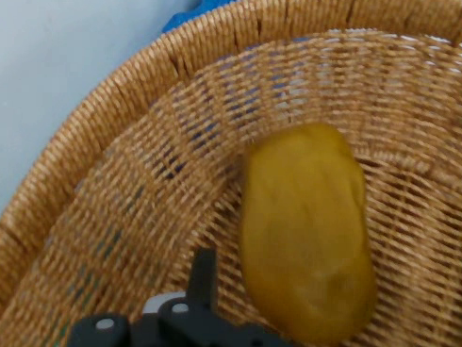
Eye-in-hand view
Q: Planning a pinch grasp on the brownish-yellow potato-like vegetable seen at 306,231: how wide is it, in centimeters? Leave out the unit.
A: 4.9
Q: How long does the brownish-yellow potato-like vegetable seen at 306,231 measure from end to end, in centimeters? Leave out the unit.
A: 9.0
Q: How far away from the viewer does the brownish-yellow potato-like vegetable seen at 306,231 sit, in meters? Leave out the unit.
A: 0.215
